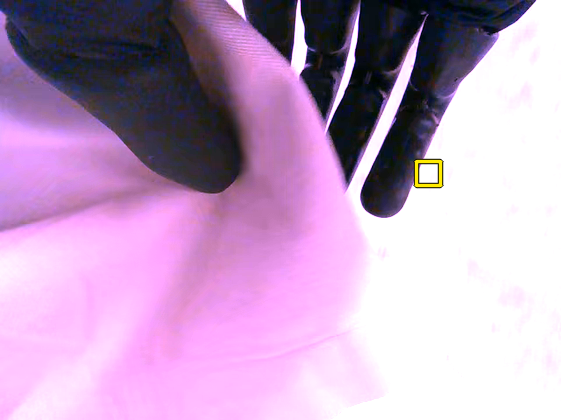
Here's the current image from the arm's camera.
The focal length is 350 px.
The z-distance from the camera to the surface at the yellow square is 57.0 centimetres.
